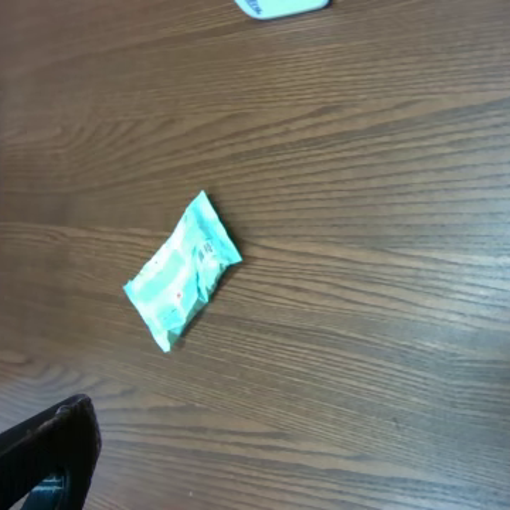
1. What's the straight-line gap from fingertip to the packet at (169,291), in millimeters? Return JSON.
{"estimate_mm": 364}
